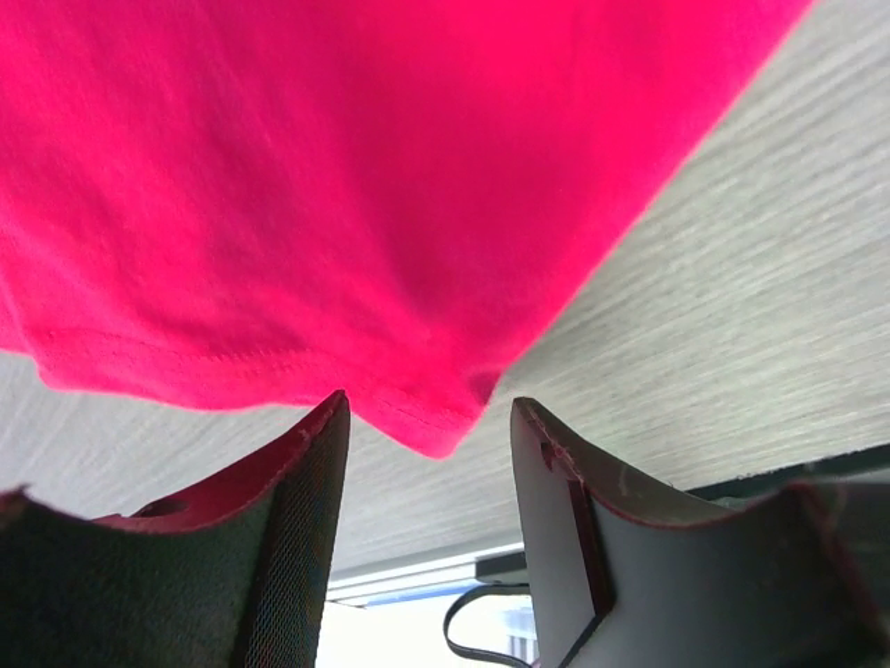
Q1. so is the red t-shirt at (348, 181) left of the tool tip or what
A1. Yes

